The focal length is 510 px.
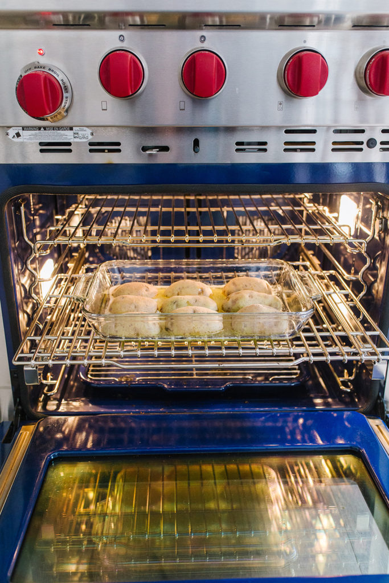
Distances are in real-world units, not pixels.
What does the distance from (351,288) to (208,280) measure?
1.26 feet

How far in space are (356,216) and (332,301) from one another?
0.22 meters

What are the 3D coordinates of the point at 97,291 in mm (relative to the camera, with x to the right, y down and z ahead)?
(-242, -1, 1272)

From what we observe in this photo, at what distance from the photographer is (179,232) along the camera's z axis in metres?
1.50

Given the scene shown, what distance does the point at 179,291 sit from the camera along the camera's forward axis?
4.15ft

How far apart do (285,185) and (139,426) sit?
0.61 m

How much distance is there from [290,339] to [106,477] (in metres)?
0.57

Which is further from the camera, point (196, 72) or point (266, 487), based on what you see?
point (266, 487)

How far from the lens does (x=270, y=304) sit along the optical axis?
1230 millimetres

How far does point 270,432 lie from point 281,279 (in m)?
0.43

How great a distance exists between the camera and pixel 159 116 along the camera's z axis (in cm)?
90

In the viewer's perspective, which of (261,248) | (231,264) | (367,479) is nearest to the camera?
(367,479)

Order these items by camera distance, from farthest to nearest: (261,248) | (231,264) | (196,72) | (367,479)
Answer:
(261,248)
(231,264)
(367,479)
(196,72)

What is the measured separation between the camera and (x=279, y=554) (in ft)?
2.92

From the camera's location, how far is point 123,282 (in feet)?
4.62

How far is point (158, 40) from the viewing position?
85 centimetres

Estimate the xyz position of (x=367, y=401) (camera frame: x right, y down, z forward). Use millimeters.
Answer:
(404, 256, 1189)

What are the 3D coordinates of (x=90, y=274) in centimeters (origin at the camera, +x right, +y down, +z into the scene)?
(-27, -4, 132)

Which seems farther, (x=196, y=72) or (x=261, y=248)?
(x=261, y=248)

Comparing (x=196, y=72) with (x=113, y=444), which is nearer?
(x=196, y=72)

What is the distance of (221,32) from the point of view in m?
0.85

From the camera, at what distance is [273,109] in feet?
2.97

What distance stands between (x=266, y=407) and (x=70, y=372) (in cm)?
54
